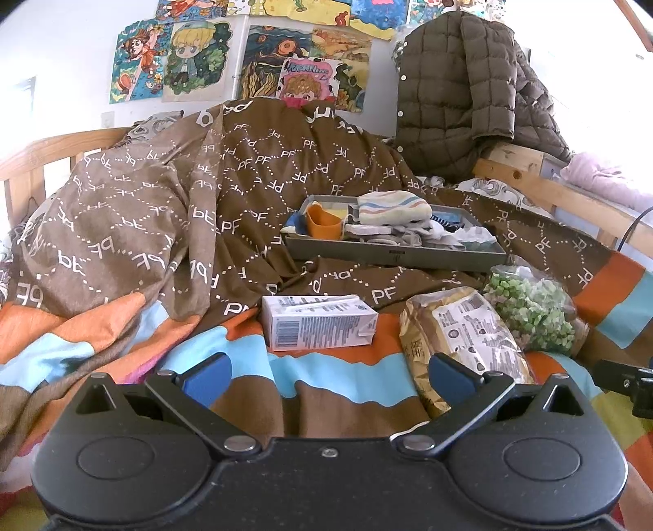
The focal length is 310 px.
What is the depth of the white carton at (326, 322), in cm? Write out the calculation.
Physical size ≈ 11.8 cm
Endpoints: (262, 323), (376, 322)
Size in the image = √((376 − 262)² + (323 − 322)²) = 114 px
Distance = focal length × physical size ÷ size in the image = 310 × 11.8 ÷ 114 = 32.1 cm
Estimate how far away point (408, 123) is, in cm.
93.4
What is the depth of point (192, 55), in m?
0.868
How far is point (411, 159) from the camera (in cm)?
94.6
